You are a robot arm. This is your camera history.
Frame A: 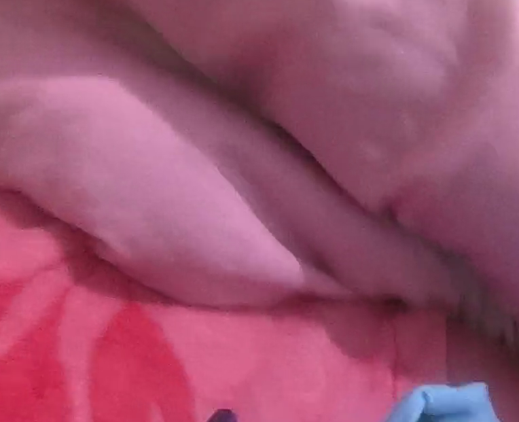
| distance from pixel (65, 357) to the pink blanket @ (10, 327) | 20 millimeters |
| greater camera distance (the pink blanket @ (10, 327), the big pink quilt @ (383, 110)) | the big pink quilt |
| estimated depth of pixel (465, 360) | 253 millimeters |
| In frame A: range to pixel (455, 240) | 216 millimeters |
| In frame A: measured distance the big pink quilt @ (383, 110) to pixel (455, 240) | 75 millimeters |
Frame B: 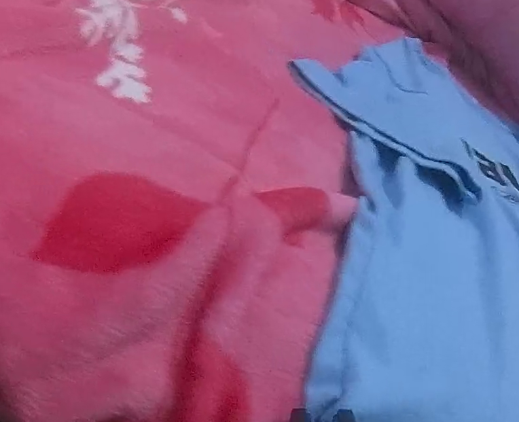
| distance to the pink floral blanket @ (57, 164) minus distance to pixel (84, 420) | 24 millimeters |
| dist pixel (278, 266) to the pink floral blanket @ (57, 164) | 82 millimeters |
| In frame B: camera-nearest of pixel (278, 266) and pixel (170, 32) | pixel (278, 266) |
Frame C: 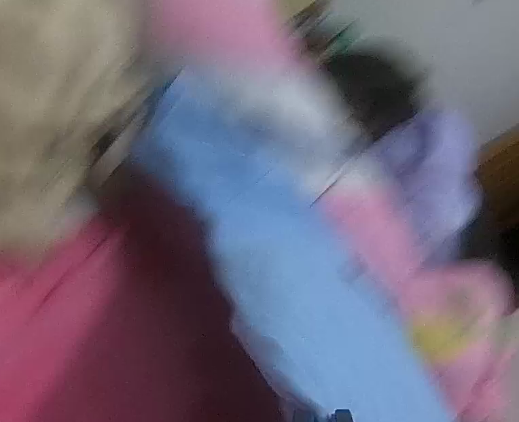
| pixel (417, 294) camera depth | 646 millimeters |
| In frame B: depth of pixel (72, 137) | 157 millimeters |
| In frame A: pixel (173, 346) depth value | 174 millimeters |
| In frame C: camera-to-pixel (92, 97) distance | 397 millimeters |
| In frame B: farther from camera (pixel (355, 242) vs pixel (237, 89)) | pixel (237, 89) |
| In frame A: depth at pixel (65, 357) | 147 millimeters |
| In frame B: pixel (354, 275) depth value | 197 millimeters |
